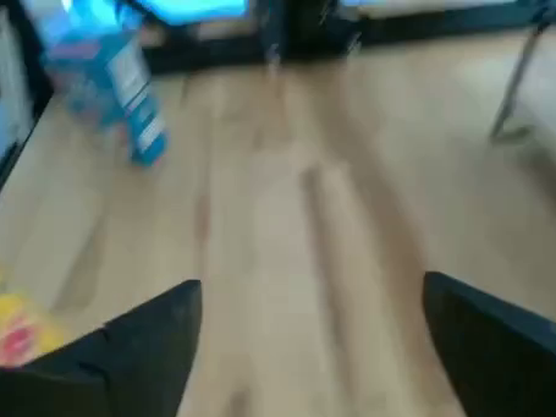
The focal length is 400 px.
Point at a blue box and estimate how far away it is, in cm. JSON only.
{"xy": [95, 67], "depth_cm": 34.1}
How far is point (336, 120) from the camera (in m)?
0.447
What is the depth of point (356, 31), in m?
0.541
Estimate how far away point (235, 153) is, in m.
0.428
